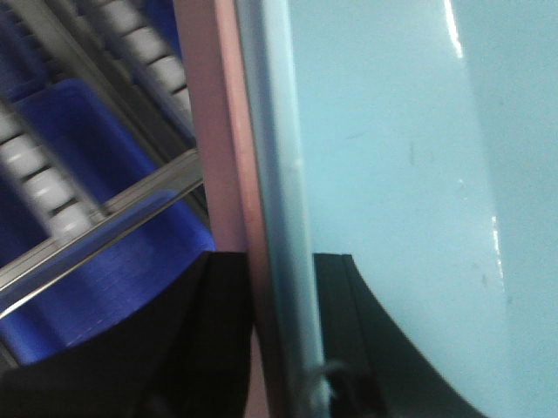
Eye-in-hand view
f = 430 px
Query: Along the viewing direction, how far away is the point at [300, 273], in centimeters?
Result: 8.8 centimeters.
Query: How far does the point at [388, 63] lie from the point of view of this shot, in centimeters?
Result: 19.8 centimeters.
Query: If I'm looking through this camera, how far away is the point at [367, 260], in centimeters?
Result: 19.0 centimeters.
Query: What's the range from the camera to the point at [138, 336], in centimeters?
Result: 7.4 centimeters.
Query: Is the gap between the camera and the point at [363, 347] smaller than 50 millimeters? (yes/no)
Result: No.
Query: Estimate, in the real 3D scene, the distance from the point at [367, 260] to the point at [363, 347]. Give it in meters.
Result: 0.117 meters.
